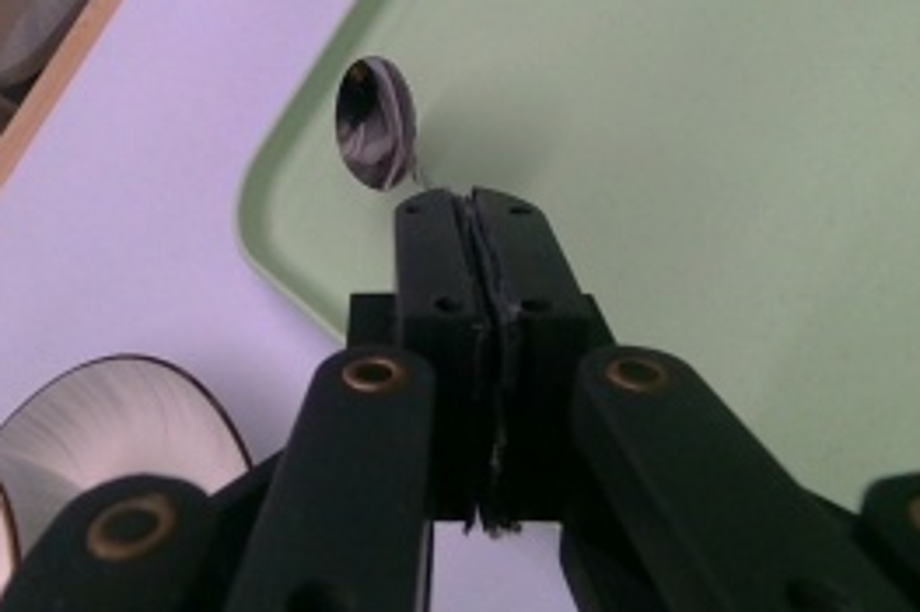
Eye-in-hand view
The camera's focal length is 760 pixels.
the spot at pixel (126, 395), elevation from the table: 2.2 cm
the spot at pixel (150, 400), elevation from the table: 2.1 cm
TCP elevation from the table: 8.5 cm
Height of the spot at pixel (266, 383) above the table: 0.0 cm
